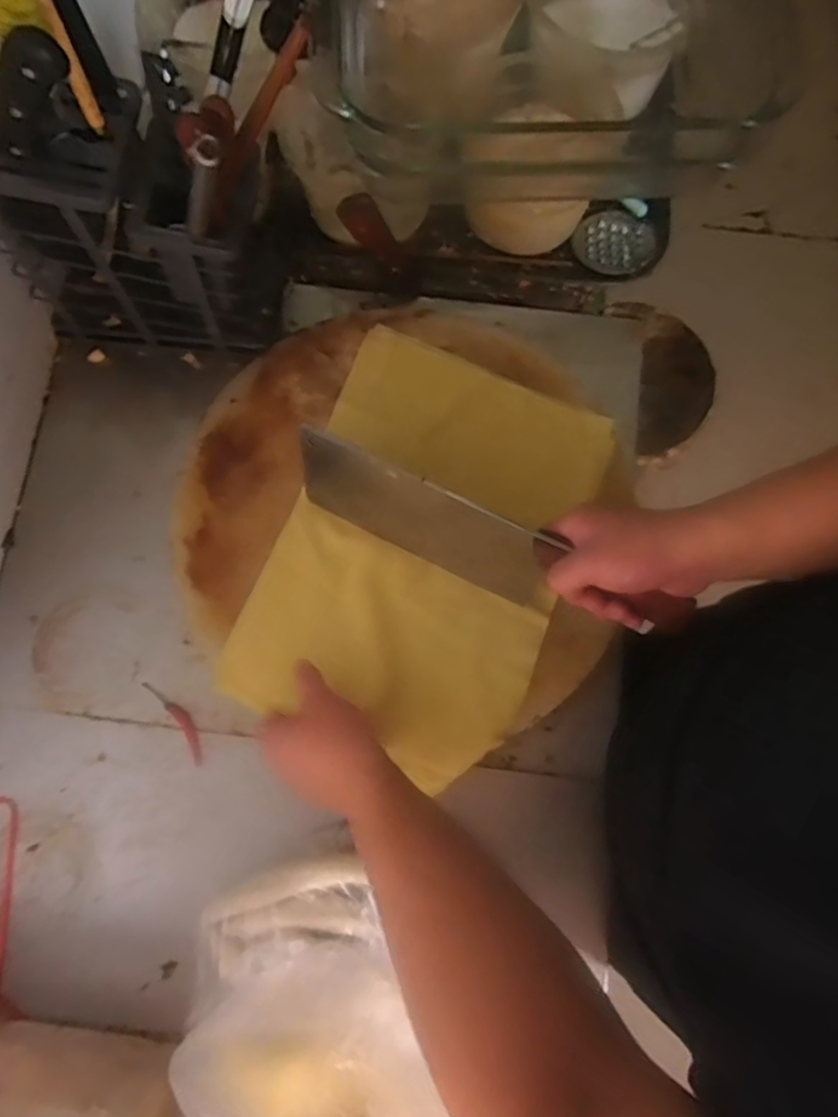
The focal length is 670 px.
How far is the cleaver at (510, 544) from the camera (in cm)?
55.6
